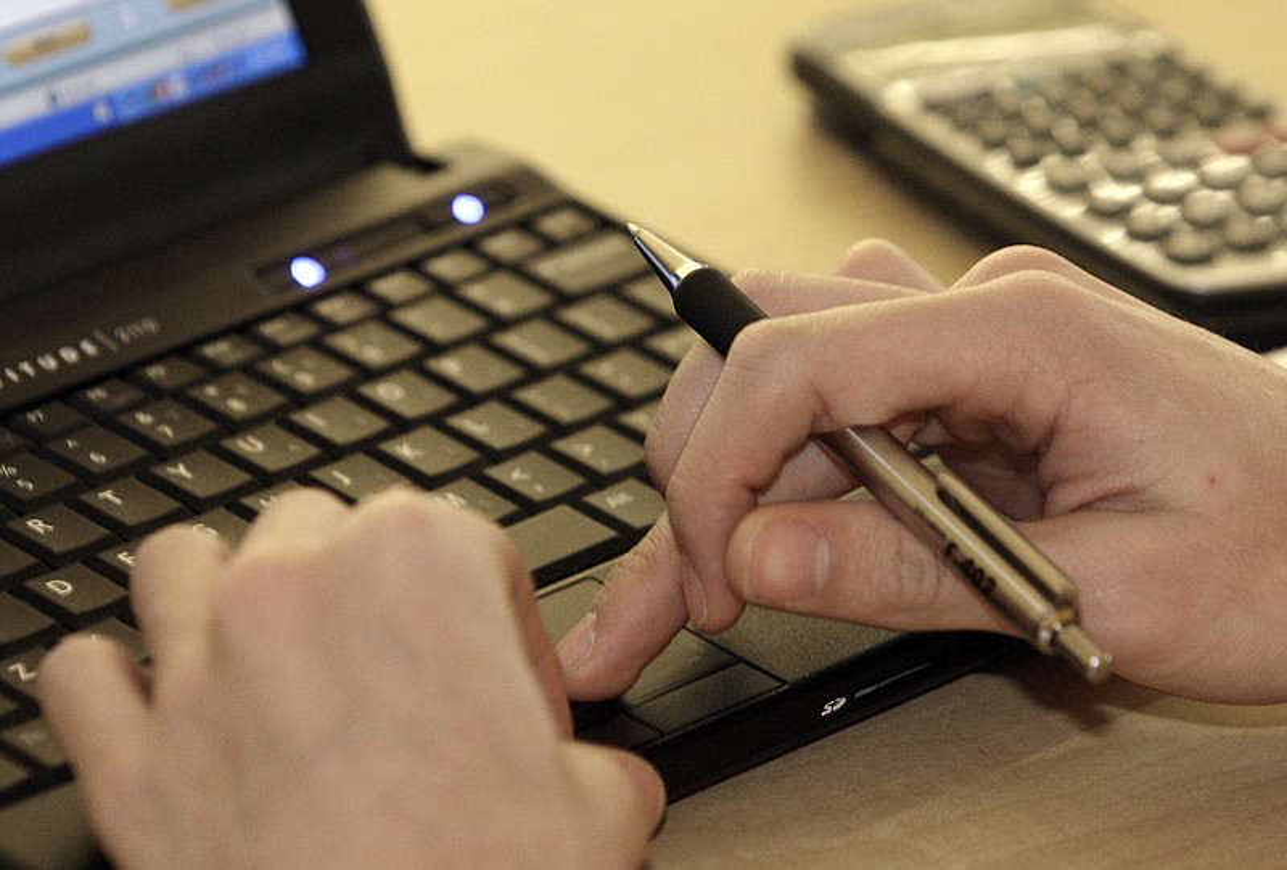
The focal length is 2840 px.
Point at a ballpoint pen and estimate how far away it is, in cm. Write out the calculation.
Pixel: (904, 484)
Edge pixels: (629, 224), (1107, 668)
Apparent span = sqrt((1107 - 629)**2 + (668 - 224)**2) = 652 px
True span ~ 11.1 cm
Depth = focal length * true span / apparent span = 2840 * 11.1 / 652 = 48.3 cm
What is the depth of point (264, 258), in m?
0.648
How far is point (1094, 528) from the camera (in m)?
0.501
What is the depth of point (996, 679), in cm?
54.0
